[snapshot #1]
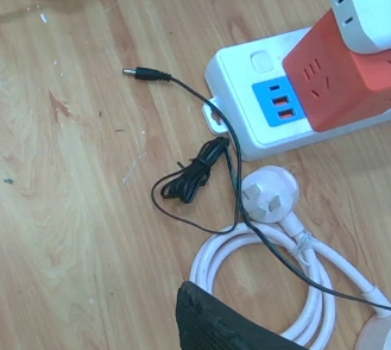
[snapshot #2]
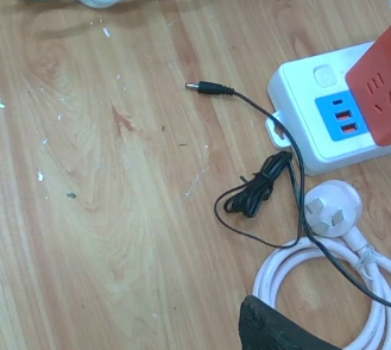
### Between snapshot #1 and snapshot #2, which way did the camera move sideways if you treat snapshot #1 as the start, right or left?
Left

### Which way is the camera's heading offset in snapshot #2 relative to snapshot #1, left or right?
Left

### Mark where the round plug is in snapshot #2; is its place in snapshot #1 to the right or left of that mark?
Left

